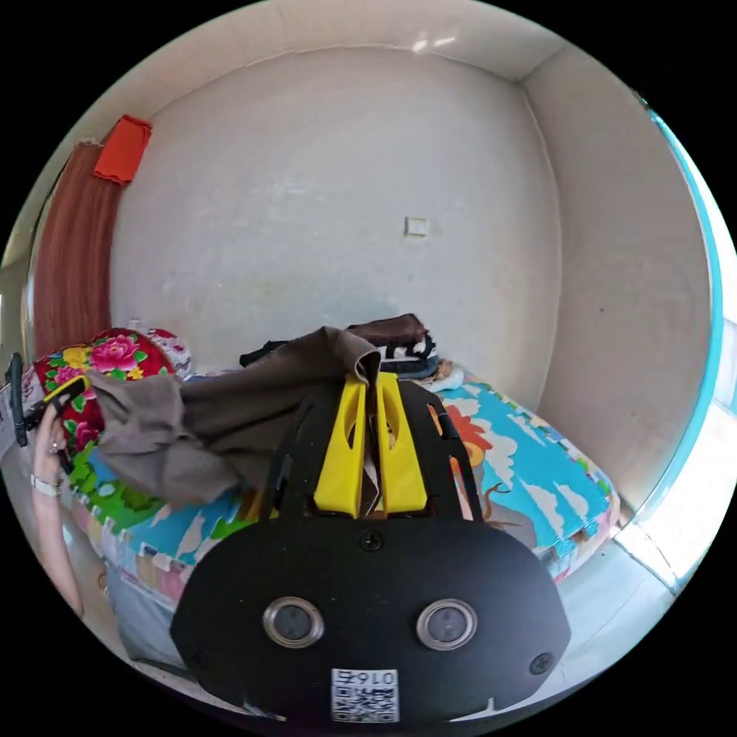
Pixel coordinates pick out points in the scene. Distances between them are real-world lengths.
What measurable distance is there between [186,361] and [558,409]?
305.0 cm

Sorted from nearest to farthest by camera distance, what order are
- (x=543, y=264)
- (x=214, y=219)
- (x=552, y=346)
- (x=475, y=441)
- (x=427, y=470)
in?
1. (x=427, y=470)
2. (x=475, y=441)
3. (x=214, y=219)
4. (x=543, y=264)
5. (x=552, y=346)

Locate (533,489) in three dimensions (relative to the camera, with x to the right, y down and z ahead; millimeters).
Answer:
(413, 285, 405)

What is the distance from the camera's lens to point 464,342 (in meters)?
1.49

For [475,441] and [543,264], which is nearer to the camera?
[475,441]

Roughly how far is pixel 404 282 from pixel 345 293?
0.38 metres

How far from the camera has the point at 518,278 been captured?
4.339 feet

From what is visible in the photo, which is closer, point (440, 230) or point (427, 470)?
point (427, 470)

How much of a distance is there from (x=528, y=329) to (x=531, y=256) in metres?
0.60

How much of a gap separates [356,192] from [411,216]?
1.231ft

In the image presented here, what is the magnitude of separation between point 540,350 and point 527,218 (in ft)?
3.67

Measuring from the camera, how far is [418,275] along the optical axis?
128.9 centimetres

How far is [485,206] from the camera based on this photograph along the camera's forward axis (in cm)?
111.0

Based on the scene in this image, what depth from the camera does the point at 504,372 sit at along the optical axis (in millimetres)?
1610

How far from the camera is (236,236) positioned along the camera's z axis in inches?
41.81

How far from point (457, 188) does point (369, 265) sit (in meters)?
0.84

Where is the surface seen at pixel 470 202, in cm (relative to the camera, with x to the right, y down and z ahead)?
(69.1, -118.4, 109.9)

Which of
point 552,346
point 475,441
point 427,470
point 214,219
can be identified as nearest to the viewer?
point 427,470

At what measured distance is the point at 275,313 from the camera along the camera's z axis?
1281 mm

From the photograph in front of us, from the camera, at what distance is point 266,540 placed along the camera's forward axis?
0.04 meters

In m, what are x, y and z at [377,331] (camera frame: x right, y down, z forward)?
(0.037, -0.228, 1.089)

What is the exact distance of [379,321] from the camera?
1275 millimetres
